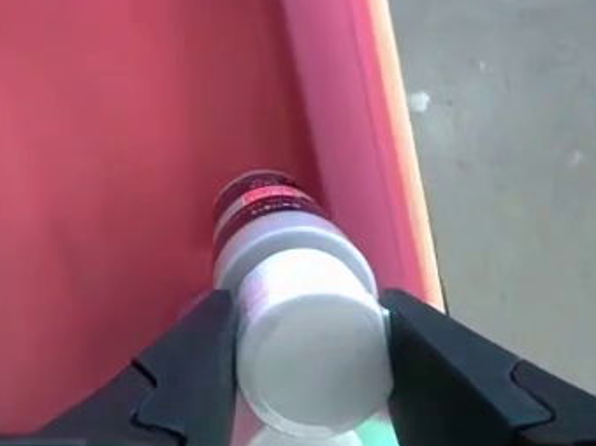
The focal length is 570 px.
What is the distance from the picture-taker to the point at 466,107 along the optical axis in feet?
3.910

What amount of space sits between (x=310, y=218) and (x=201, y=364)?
48 millimetres

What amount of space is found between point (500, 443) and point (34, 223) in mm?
165

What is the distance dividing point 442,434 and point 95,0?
17.0 centimetres

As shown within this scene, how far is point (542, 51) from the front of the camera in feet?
4.052

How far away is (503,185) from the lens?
1231 mm

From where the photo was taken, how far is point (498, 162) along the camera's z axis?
1.223 meters

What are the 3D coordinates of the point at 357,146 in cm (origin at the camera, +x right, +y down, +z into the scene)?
(1.8, -2.3, 17.5)

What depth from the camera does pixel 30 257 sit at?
7.35 inches

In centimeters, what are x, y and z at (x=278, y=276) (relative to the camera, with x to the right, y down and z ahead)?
(-0.3, 0.9, 9.5)

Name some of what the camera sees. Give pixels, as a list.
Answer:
- small white-capped bottle [264, 213]

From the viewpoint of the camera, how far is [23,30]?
7.09 inches

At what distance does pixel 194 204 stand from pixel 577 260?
1.279 meters

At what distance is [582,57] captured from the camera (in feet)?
4.150

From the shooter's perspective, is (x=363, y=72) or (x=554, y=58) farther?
(x=554, y=58)

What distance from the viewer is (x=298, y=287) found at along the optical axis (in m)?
0.090

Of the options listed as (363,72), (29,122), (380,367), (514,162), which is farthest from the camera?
(514,162)

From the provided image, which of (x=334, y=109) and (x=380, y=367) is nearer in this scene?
(x=380, y=367)
